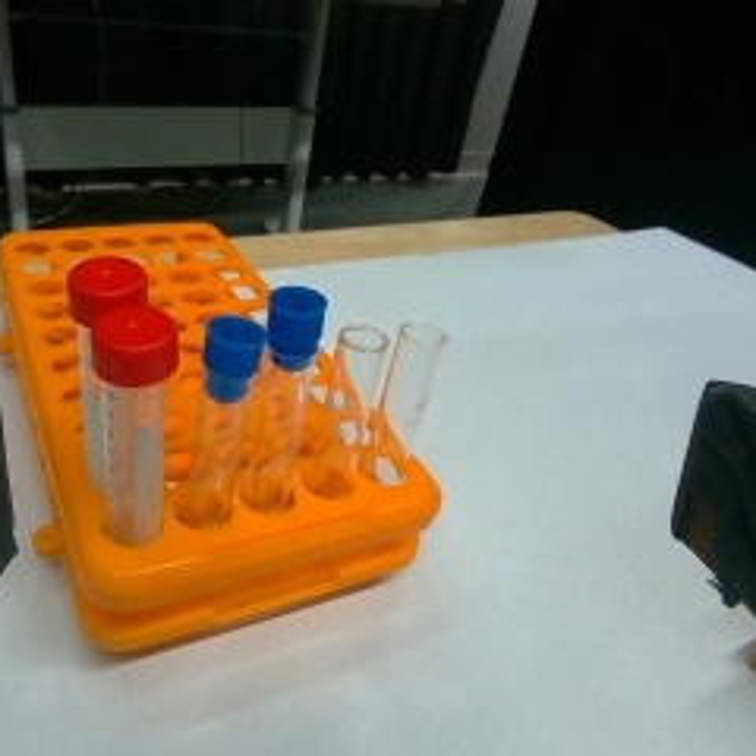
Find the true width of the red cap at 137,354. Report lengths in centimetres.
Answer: 1.9 cm
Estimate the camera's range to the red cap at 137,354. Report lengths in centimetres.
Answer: 16.0 cm
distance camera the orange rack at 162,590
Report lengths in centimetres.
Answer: 19.8 cm
